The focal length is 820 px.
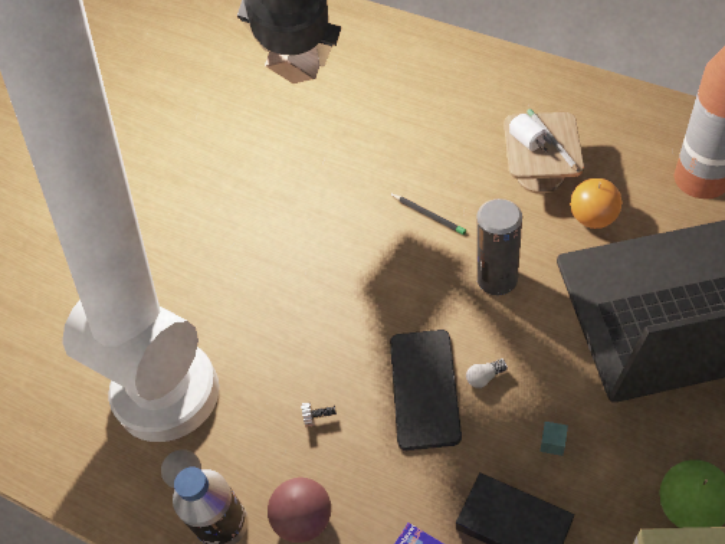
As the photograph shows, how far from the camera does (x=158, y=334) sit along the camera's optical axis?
2.810 feet

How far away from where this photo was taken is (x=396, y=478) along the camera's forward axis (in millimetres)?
917

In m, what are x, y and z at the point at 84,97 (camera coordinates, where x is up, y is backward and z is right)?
(0.136, -0.673, -0.215)

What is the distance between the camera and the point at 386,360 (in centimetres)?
100.6

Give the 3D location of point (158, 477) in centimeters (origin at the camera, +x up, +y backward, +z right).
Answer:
(-23.2, -95.3, -22.8)

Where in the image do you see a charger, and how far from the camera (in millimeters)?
(528, 133), 1071 millimeters

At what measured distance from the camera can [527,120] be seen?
3.552 ft

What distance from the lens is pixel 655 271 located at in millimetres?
1021

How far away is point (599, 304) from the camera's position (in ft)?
3.285

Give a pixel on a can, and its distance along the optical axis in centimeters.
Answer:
(498, 246), 95.4 centimeters

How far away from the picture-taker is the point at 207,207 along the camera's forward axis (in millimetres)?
1181

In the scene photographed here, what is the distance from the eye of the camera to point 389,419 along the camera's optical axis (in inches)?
37.78
